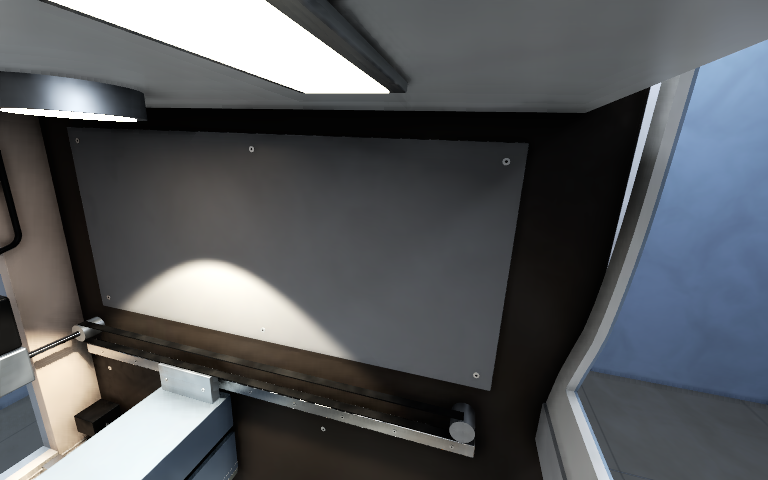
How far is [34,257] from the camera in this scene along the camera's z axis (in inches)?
21.14

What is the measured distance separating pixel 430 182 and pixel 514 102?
0.13 metres

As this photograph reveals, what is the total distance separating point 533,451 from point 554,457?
10.8 centimetres

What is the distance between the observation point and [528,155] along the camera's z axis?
34.4 centimetres

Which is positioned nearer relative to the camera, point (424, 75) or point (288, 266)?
point (424, 75)

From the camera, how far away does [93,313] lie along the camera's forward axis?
610 millimetres

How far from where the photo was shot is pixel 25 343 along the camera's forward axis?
54.4 centimetres

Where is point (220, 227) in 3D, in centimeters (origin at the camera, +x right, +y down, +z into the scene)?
(-24.0, -1.8, 47.5)

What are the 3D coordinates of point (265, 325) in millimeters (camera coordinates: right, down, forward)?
(-182, 132, 497)

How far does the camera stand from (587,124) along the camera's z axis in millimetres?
323

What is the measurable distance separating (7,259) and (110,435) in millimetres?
321

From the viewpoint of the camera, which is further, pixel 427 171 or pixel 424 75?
pixel 427 171

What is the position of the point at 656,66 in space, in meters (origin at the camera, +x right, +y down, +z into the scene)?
(0.131, -0.084, 0.156)

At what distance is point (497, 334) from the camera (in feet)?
1.31

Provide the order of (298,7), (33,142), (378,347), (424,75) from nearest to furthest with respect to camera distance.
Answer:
1. (298,7)
2. (424,75)
3. (378,347)
4. (33,142)

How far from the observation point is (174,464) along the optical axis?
45.2cm

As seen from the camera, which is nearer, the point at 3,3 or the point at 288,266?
the point at 3,3

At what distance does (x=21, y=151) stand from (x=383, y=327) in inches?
24.72

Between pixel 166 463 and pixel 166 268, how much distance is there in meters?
0.28

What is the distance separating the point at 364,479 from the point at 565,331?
15.71 inches

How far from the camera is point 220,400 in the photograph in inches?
21.08

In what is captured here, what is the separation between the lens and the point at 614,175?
32.7 centimetres

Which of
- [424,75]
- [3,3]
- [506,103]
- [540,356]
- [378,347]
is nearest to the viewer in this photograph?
[3,3]
